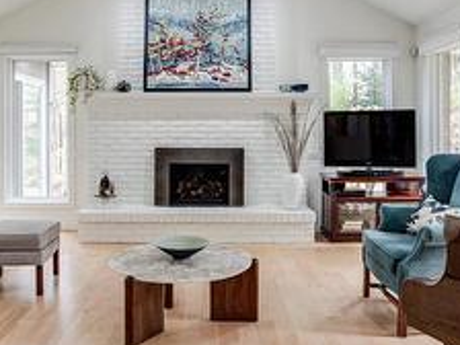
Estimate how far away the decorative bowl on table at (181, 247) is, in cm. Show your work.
Endpoints: (155, 247), (208, 243)
Actual span ≈ 32.3 cm
Apparent span = √((208 - 155)² + (247 - 243)²) = 53 px
Focal length ≈ 510 px
Distance = focal length × actual span / apparent span = 510 × 32.3 / 53 = 310.8 cm
